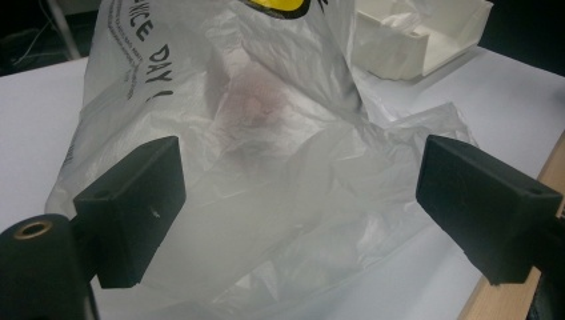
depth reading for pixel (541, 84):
51.3 cm.
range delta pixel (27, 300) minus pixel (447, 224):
-4.6 cm.
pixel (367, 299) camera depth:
21.7 cm.
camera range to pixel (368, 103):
39.9 cm.
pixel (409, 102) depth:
42.0 cm.
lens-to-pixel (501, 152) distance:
36.1 cm.
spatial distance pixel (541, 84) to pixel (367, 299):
55.2 cm.
